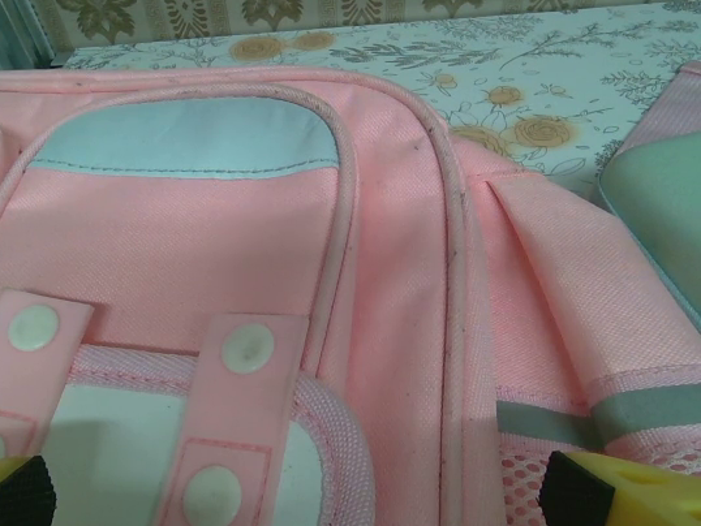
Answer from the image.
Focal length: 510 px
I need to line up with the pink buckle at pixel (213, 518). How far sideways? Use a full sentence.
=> To be in line with the pink buckle at pixel (213, 518), the fingertips should slide 1.7 centimeters to the left.
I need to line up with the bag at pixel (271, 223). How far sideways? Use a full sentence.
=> To be in line with the bag at pixel (271, 223), the fingertips should slide 0.7 centimeters to the left.
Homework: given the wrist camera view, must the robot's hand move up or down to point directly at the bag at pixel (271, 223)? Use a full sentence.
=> Seen from the hand camera, aiming at the bag at pixel (271, 223) calls for a shift up.
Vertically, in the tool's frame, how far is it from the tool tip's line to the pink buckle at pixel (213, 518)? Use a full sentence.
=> Relative to where the jaws point in the wrist view, the pink buckle at pixel (213, 518) is 1.3 centimeters down.
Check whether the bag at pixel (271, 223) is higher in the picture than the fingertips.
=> Yes.
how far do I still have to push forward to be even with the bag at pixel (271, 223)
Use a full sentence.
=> The forward distance from the fingertips along the gripper's axis to the bag at pixel (271, 223) is 6.8 centimeters.
